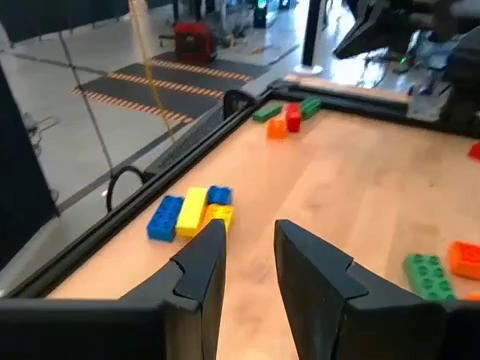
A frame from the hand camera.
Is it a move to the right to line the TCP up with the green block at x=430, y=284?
yes

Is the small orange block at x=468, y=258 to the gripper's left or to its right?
right

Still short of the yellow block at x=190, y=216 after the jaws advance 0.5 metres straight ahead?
no

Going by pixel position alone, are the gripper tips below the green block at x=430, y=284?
no

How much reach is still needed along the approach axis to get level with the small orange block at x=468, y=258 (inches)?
roughly 8 inches

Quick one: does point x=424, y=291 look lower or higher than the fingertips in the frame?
lower

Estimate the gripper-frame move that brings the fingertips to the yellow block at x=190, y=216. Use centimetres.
left: 4 centimetres / down: 11 centimetres / forward: 24 centimetres

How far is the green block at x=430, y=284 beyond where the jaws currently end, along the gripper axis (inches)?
roughly 7 inches

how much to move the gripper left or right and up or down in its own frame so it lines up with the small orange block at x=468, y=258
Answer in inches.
right: 10 inches / down: 5 inches

